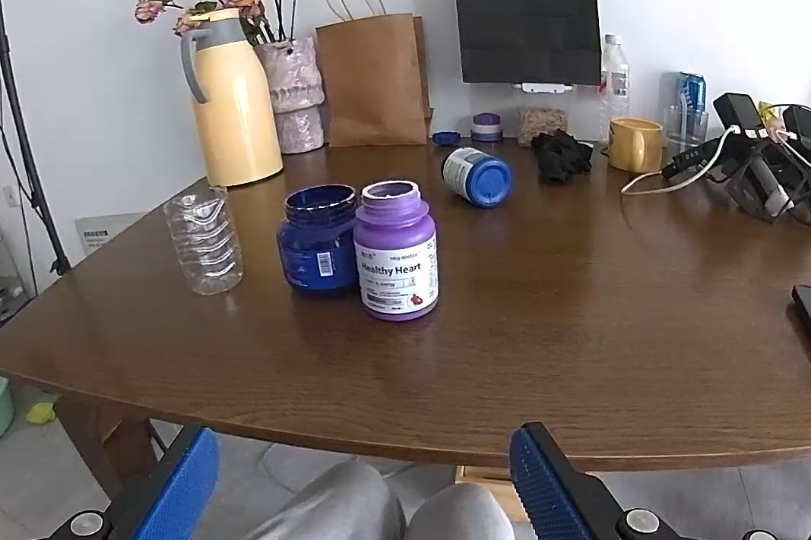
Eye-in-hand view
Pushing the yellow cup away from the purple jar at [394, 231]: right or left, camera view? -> Right.
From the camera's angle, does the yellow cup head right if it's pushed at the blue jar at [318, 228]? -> No.
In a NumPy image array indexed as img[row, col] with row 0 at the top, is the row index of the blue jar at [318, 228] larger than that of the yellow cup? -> Yes.
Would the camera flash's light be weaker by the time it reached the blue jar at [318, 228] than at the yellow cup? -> No.
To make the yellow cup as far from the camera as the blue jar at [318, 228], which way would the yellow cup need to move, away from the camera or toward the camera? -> Toward the camera.
